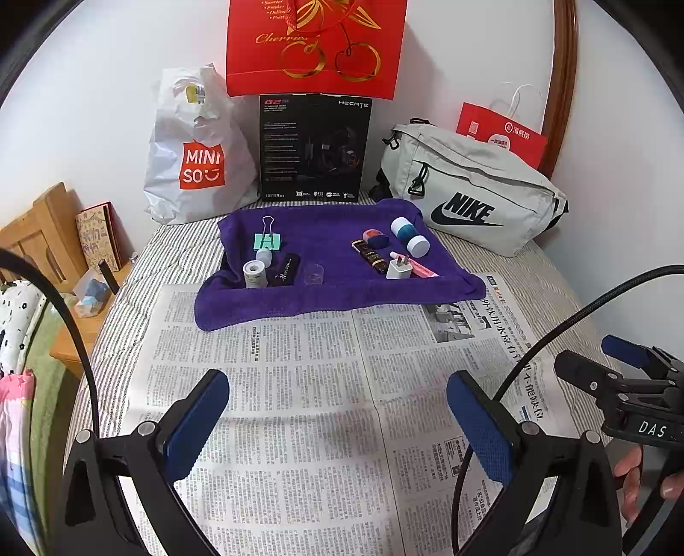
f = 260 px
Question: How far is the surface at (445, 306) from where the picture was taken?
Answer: Roughly 0.349 m.

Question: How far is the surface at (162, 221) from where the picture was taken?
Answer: Roughly 0.434 m.

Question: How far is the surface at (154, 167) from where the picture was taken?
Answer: Roughly 0.355 m.

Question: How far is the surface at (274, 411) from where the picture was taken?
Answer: Roughly 0.228 m.

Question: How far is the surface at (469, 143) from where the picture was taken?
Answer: Roughly 0.404 m.

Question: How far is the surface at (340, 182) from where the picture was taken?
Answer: Roughly 0.511 m.

